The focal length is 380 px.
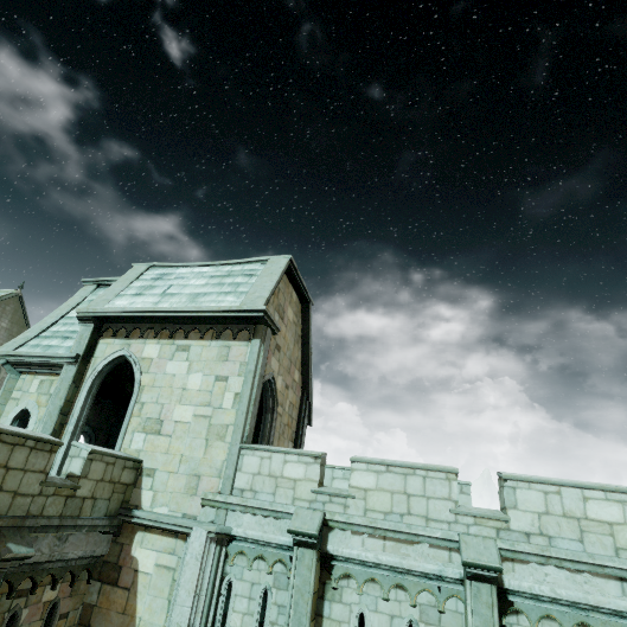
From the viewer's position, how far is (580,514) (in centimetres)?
749

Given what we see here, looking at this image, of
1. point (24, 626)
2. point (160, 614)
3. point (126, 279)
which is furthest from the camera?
point (126, 279)

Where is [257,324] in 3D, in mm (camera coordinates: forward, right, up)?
(11235, -1698, -361)

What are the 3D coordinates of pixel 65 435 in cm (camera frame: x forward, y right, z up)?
(1099, -755, -374)

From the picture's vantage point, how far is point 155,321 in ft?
39.5

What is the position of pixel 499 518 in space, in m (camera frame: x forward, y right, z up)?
(7.69, 3.74, -4.18)

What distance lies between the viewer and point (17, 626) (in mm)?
6912

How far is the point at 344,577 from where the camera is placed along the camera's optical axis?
796 cm

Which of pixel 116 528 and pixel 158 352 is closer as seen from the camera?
pixel 116 528

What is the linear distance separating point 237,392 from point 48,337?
8354 millimetres

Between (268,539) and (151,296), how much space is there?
27.4 feet

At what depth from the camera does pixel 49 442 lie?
7428 millimetres

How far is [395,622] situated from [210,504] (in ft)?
15.5

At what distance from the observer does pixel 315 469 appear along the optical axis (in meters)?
8.98

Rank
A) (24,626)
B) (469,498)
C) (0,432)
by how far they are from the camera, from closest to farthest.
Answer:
(0,432) < (24,626) < (469,498)

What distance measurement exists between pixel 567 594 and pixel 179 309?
36.4ft

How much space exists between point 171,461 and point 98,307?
584 centimetres

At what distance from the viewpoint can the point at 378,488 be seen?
8.47m

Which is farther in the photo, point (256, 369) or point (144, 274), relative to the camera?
point (144, 274)

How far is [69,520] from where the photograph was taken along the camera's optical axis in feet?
25.2

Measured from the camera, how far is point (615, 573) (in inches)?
272

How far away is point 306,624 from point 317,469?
296 centimetres
